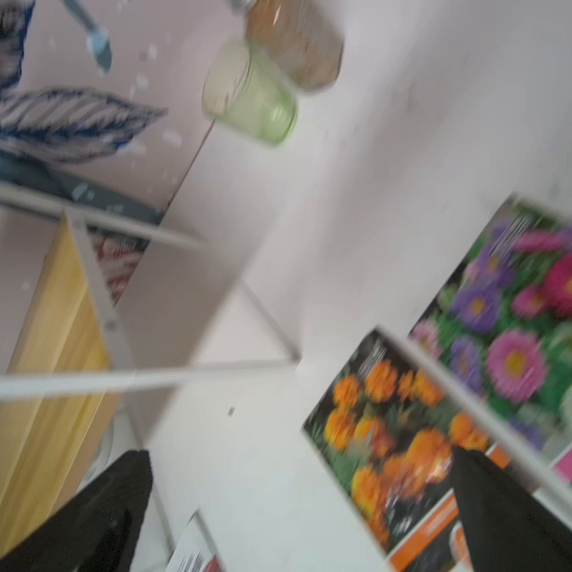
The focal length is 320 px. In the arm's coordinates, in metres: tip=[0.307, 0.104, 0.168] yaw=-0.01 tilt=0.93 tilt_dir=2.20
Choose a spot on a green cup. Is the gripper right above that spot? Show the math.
Green cup: at (248, 100)
Where the gripper would land: (448, 412)
Gap right in the image ≈ -0.134 m
Gap up in the image ≈ 0.254 m
Image right, in the arm's axes = (cos(yaw), sin(yaw)) = (cos(-0.01), sin(-0.01)) = (1.000, -0.010)
Image up, in the arm's axes = (-sin(yaw), cos(yaw)) = (0.010, 1.000)
Move = gap right × image right + gap up × image up = -0.134 × (1.000, -0.010) + 0.254 × (0.010, 1.000) = (-0.131, 0.255) m
Target = tip + move = (0.307, 0.104) + (-0.131, 0.255) = (0.176, 0.359) m
Length of the move = √((-0.131)² + 0.255²) = 0.287 m
Lined up (within 0.02 m)? 0.287 ≥ 0.02, so no
